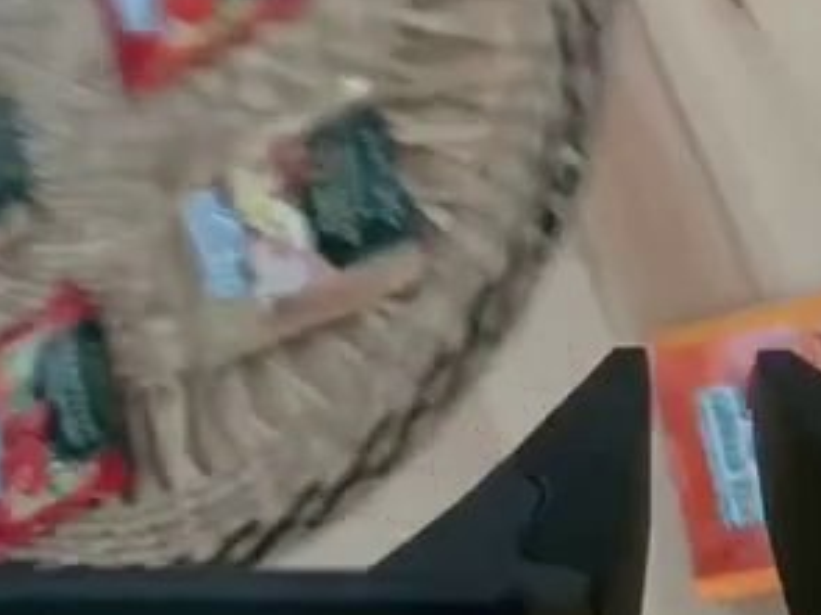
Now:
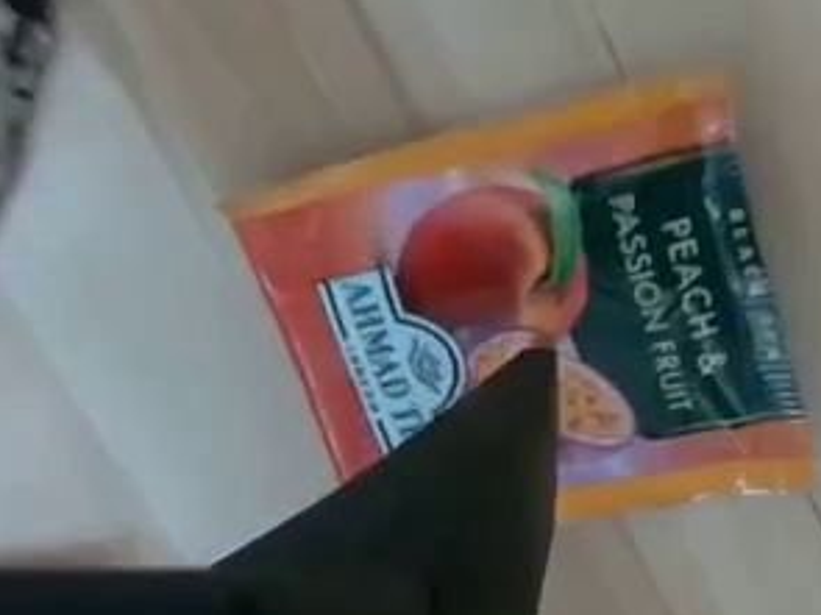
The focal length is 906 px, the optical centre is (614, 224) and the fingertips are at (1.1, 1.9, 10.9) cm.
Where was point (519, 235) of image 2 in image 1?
out of view
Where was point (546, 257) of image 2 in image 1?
out of view
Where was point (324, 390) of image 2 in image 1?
[687, 463]
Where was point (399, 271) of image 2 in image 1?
[746, 383]
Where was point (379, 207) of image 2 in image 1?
[735, 344]
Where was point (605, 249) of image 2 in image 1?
out of view
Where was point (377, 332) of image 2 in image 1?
[728, 424]
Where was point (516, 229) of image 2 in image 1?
out of view
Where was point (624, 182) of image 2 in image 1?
out of view
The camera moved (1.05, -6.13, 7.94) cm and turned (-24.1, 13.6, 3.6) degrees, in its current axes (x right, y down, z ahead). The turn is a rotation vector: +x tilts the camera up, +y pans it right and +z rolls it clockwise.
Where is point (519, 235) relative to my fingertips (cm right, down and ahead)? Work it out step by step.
In image 1: out of view, so can't triangulate
Depth by eye ≈ 12.9 cm
Right of the camera = (x - centre x) · depth / focal length = (519 - 614) · 12.9 / 906 = -1.4 cm
Down from the camera = (y - centre y) · depth / focal length = (235 - 224) · 12.9 / 906 = 0.2 cm
Offset = (right, down, depth) - fingertips = (-1.4, 0.2, 12.9) - (1.1, 1.9, 10.9) = (-2.5, -1.7, 2.0) cm
Between the fingers? no
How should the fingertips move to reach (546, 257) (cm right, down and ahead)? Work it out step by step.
In image 1: out of view, so can't triangulate
Depth by eye ≈ 13.0 cm
Right of the camera = (x - centre x) · depth / focal length = (546 - 614) · 13.0 / 906 = -1.0 cm
Down from the camera = (y - centre y) · depth / focal length = (257 - 224) · 13.0 / 906 = 0.5 cm
Offset = (right, down, depth) - fingertips = (-1.0, 0.5, 13.0) - (1.1, 1.9, 10.9) = (-2.1, -1.4, 2.1) cm
Between the fingers? no
